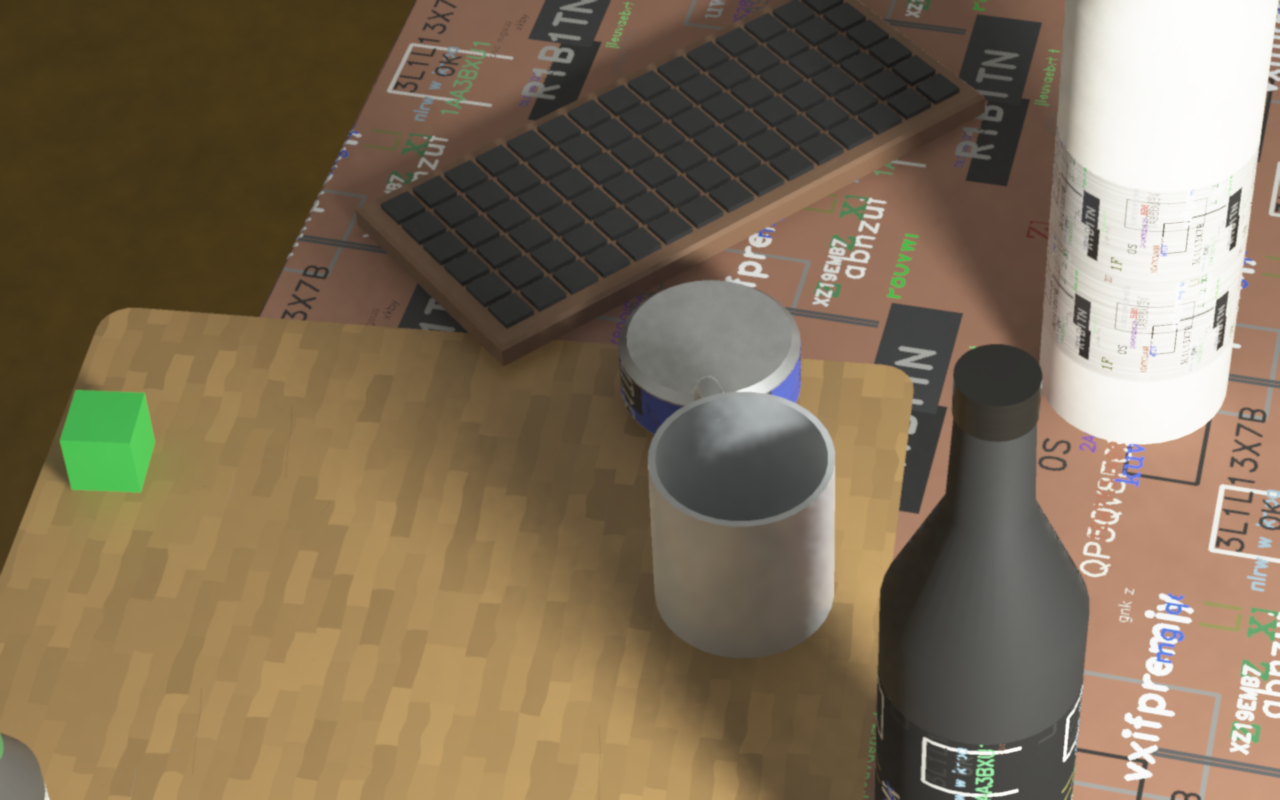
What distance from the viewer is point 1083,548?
1.40 meters

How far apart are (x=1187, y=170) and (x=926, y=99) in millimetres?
294

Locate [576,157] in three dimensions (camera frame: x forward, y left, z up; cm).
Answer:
(158.0, 3.2, 12.2)

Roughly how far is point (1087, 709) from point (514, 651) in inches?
9.82

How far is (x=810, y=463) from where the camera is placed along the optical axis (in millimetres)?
1366

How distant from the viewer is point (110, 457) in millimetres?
1434

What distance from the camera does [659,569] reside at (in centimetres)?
136.1

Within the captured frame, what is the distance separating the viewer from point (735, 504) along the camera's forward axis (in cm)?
140.8

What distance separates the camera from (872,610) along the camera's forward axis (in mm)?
1382

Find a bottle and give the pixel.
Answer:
(983, 614)

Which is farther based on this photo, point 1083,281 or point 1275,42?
point 1275,42

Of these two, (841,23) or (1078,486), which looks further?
(841,23)

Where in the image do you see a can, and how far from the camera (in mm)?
[705, 344], 1454 mm

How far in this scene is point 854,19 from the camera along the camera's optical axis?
5.413 feet

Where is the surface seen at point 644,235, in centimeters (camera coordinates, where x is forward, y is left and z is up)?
(153.6, -0.2, 8.1)

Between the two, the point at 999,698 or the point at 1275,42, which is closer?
the point at 999,698

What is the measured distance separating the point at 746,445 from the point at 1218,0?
282 millimetres

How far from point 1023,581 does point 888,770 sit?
0.392 ft

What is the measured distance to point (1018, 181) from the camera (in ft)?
5.18
